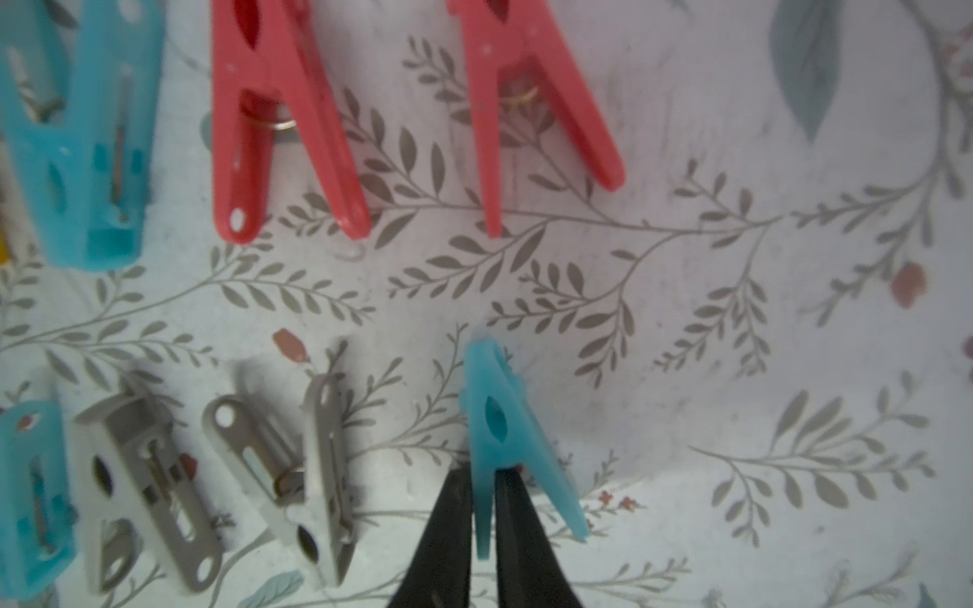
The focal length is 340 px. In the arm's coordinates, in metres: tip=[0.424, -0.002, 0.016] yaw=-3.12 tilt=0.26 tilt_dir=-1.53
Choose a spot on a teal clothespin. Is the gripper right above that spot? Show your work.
Teal clothespin: pixel (495, 422)
Where the gripper would land: (484, 491)
Offset right in the image ≈ 0.003 m
Offset up in the image ≈ 0.024 m
Image right, in the arm's axes = (cos(yaw), sin(yaw)) = (cos(-3.12), sin(-3.12)) = (-1.000, -0.022)
Image up, in the arm's axes = (-sin(yaw), cos(yaw)) = (0.022, -1.000)
Move = offset right × image right + offset up × image up = 0.003 × (-1.000, -0.022) + 0.024 × (0.022, -1.000) = (-0.002, -0.024) m
New position = tip + move = (0.424, -0.002) + (-0.002, -0.024) = (0.422, -0.026) m
Length of the move = √((-0.002)² + (-0.024)²) = 0.024 m
Lined up (within 0.02 m)? 0.024 ≥ 0.02, so no
